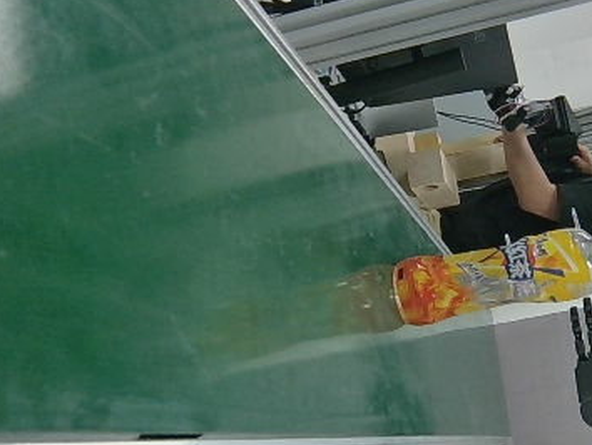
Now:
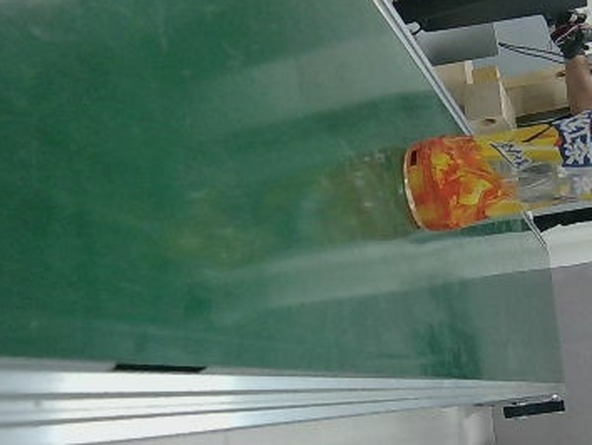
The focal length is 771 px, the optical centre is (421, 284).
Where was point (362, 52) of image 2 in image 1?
[318, 152]
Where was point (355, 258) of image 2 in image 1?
[318, 331]
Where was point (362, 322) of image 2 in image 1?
[325, 386]
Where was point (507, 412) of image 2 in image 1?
out of view
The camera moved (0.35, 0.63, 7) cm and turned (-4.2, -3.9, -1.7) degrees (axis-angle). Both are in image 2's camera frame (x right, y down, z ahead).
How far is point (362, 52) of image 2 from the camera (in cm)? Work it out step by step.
In image 1: (318, 152)
Lens distortion: small
Corrected for the turn = (318, 152) rotated by (4.2, 3.9, 1.7) degrees = (375, 92)
Shift in y = 92 - 52 = 40 px
Pixels from centre = 92 - 284 = -192 px
Depth = (focal length * move down - pixels from centre * move ahead) / shift = (771 * 0.63 - (-192) * 7) / 40 = (485.73 - (-1344)) / 40 = 1829.73 / 40 = 45.7 cm
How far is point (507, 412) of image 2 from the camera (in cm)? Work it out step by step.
In image 1: out of view, so can't triangulate
Depth by eye ≈ 146.9 cm
